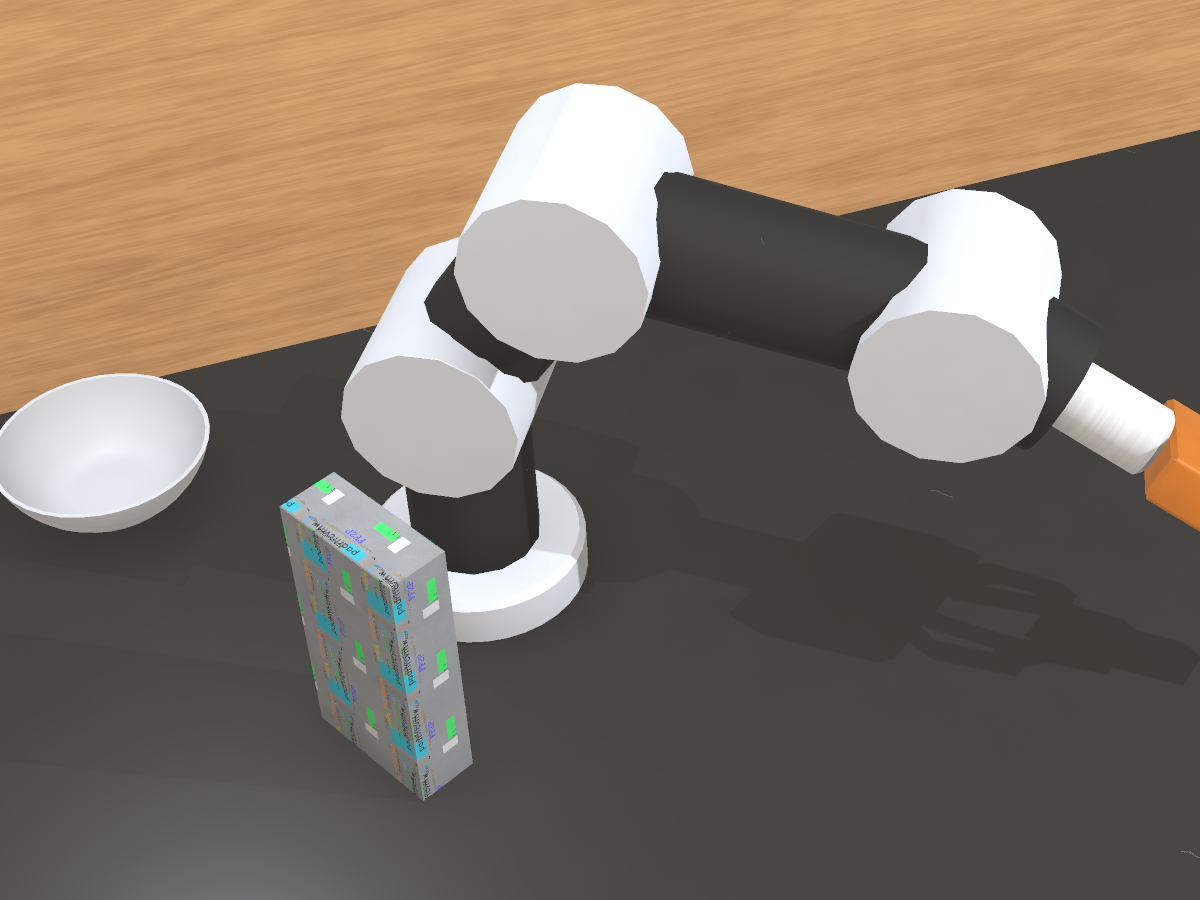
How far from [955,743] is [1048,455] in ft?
0.887

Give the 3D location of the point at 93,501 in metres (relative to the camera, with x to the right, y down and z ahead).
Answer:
(-0.347, 0.035, 1.389)

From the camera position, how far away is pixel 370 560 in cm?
108.4

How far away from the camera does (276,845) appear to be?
1.167 meters

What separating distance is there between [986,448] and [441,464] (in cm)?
31.5

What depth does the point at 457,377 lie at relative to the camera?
1.144m

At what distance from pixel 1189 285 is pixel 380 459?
0.670 meters

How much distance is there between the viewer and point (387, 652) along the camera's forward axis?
111.3 centimetres

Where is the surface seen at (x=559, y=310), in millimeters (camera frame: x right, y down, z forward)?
(-22, -75, 1093)

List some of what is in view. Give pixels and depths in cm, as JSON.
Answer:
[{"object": "box", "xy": [379, 633], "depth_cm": 110.8}]

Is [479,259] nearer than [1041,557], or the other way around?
[479,259]

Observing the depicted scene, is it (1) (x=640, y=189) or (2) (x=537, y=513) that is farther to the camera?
(2) (x=537, y=513)

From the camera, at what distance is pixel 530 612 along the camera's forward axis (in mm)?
1271

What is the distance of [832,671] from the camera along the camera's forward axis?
124.8 centimetres

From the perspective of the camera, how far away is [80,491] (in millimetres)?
1398

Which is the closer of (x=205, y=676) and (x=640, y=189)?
(x=640, y=189)

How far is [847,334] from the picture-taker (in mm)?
1111

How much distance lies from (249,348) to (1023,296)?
74.7cm
